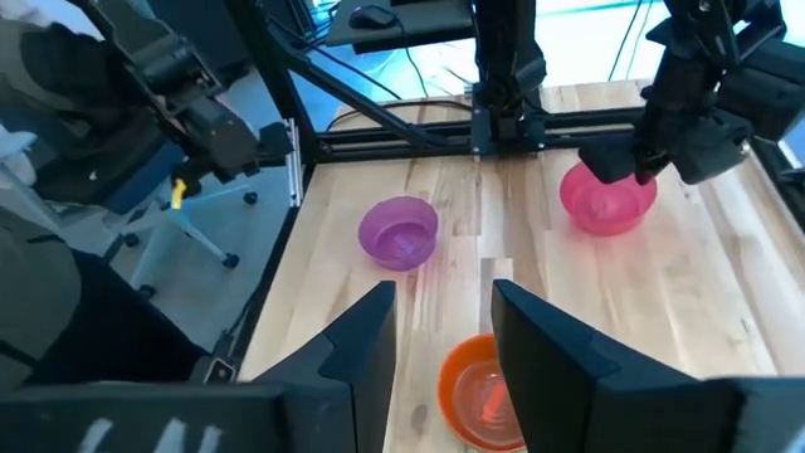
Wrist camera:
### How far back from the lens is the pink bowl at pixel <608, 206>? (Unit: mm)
Approximately 587 millimeters.

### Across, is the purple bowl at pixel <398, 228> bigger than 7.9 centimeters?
yes

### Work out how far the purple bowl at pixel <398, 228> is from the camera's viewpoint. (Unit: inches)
26 inches, roughly.

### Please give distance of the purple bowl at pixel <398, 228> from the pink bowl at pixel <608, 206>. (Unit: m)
Just about 0.31 meters.

